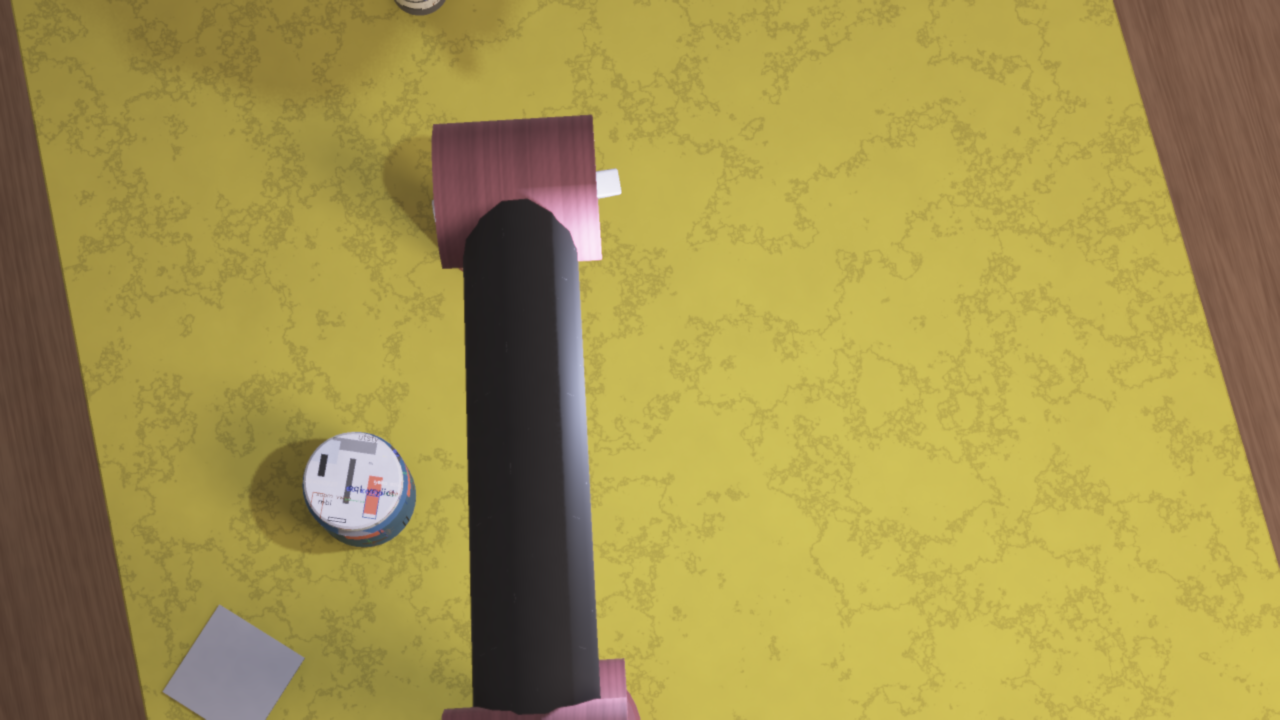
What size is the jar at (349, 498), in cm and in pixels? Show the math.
Real size ≈ 8.4 cm
Edge pixels: (322, 526), (396, 452)
Apparent size = √((396 − 322)² + (526 − 452)²) = 105 px
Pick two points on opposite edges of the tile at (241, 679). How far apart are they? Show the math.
Real size ≈ 8.5 cm
Edge pixels: (191, 648), (276, 702)
Apparent size = √((276 − 191)² + (702 − 648)²) = 101 px
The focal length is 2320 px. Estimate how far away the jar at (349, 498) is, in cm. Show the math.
Depth = focal length × real size / apparent size = 2320 × 8.4 / 105 = 185.6 cm
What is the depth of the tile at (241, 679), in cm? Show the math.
Depth = focal length × real size / apparent size = 2320 × 8.5 / 101 = 195.2 cm
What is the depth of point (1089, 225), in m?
2.004
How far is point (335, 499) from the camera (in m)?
1.859
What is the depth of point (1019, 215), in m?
2.006
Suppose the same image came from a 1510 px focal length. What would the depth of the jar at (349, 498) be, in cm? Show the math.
Depth = focal length × real size / apparent size = 1510 × 8.4 / 105 = 120.8 cm
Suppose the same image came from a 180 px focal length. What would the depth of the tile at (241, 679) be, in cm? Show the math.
Depth = focal length × real size / apparent size = 180 × 8.5 / 101 = 15.1 cm
